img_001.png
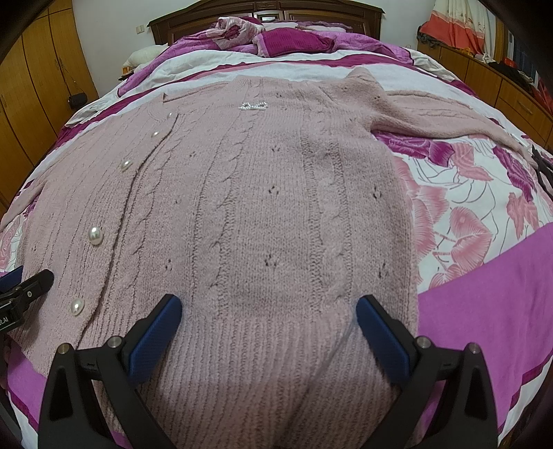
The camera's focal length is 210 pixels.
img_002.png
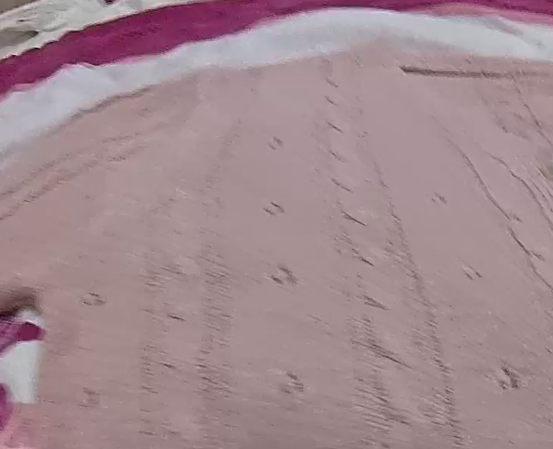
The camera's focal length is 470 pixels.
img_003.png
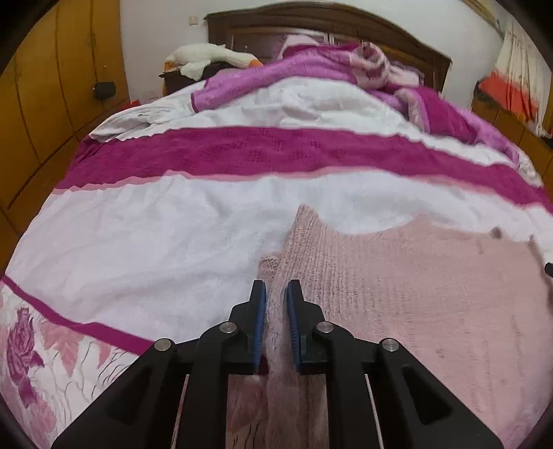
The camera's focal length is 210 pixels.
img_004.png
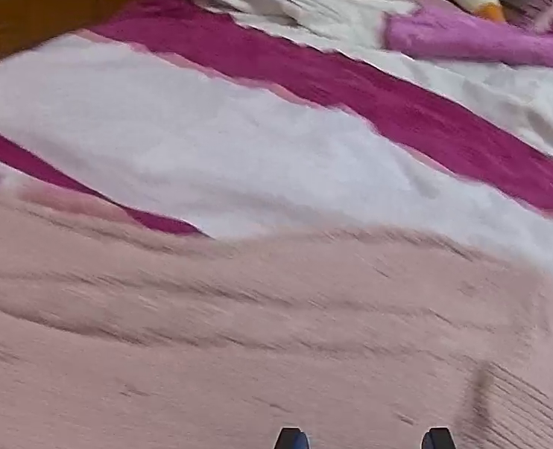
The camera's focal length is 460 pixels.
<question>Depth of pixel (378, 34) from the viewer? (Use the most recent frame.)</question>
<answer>0.571 meters</answer>
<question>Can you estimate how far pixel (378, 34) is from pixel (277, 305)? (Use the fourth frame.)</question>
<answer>0.509 meters</answer>
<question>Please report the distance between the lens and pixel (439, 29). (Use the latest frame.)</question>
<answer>0.553 meters</answer>
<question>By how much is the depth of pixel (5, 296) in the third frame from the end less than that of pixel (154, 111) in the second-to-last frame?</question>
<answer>0.199 meters</answer>
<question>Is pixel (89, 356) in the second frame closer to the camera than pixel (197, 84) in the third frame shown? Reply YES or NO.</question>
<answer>YES</answer>
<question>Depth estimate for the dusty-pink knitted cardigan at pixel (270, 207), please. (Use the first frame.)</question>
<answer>0.122 meters</answer>
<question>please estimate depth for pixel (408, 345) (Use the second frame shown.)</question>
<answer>0.144 meters</answer>
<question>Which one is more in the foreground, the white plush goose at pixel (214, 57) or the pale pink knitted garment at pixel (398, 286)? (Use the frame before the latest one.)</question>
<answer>The pale pink knitted garment</answer>
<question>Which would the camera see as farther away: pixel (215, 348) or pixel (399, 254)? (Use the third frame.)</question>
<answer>Pixel (399, 254)</answer>
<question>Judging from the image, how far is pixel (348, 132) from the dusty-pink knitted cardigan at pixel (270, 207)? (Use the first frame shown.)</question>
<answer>0.105 meters</answer>
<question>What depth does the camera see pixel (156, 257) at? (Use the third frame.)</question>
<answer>0.151 meters</answer>
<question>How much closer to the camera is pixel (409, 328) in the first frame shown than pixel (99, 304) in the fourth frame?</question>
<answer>0.088 meters</answer>
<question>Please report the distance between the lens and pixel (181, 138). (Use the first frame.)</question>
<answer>0.182 meters</answer>
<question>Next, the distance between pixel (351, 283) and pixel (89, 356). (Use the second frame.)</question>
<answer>0.100 meters</answer>
